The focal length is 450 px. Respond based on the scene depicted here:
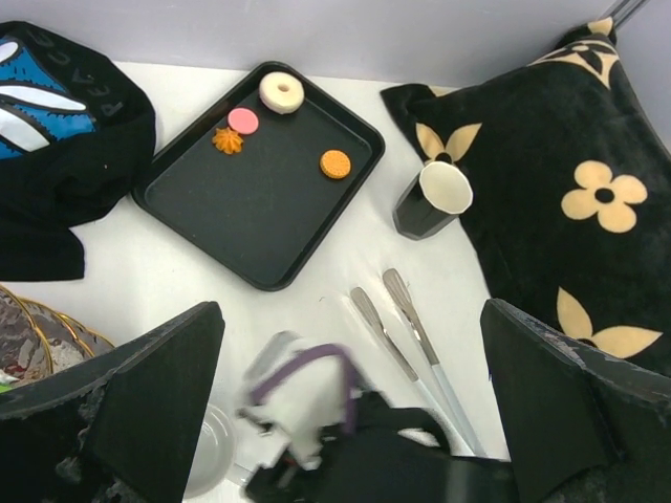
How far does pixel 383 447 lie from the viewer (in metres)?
0.205

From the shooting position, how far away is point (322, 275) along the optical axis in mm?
630

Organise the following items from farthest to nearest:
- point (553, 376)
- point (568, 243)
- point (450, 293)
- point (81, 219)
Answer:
point (450, 293) > point (568, 243) > point (81, 219) > point (553, 376)

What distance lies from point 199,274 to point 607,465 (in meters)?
0.548

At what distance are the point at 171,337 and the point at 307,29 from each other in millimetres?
672

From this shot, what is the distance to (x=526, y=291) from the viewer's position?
26.40 inches

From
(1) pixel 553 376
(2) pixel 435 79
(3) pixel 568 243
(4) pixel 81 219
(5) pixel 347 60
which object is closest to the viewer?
(1) pixel 553 376

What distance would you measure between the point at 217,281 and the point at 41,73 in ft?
1.025

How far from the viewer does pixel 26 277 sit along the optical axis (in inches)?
20.09

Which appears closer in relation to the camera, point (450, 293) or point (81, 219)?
point (81, 219)

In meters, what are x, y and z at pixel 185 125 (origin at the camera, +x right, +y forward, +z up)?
(-0.213, 0.653, 0.179)

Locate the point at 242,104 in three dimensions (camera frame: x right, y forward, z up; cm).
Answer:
(-14.1, 70.0, 22.5)

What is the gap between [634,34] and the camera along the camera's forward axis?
751mm

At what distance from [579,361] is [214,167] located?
0.611m

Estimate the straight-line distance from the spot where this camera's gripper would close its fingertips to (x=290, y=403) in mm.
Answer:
130

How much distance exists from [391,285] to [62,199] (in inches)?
16.69

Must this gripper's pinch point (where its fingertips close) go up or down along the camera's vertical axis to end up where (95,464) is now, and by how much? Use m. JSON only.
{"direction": "down", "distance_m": 0.017}

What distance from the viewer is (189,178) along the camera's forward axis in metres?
0.623

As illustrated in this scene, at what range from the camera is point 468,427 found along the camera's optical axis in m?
0.603

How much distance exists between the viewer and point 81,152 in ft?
1.676

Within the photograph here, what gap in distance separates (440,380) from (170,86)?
573 millimetres

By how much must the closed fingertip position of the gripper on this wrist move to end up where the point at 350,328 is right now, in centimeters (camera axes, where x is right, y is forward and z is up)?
(1.6, 46.2, -8.5)

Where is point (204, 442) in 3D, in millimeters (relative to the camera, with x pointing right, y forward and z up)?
(-143, 501, -210)

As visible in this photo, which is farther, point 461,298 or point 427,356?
point 461,298

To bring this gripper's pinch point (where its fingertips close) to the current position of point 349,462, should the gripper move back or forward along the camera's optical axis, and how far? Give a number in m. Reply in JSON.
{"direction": "forward", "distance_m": 0.062}

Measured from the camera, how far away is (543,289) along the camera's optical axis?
0.646 metres

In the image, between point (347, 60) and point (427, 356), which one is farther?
point (347, 60)
